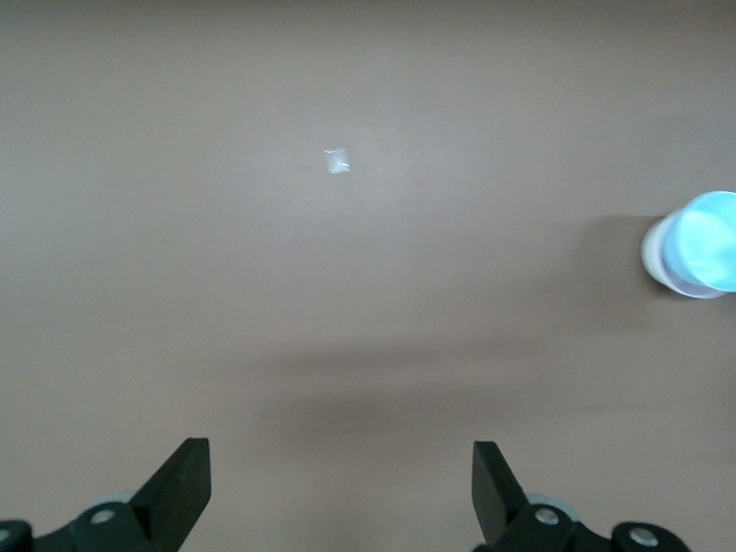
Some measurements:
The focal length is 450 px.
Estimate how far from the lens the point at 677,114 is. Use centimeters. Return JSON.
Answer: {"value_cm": 57.9}
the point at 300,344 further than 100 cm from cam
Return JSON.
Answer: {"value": false}
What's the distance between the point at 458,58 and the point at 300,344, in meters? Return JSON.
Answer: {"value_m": 0.430}
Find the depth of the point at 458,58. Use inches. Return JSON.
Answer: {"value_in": 22.5}
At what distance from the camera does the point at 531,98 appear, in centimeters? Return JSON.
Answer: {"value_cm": 57.6}
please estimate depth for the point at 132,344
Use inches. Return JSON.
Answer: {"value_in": 24.1}
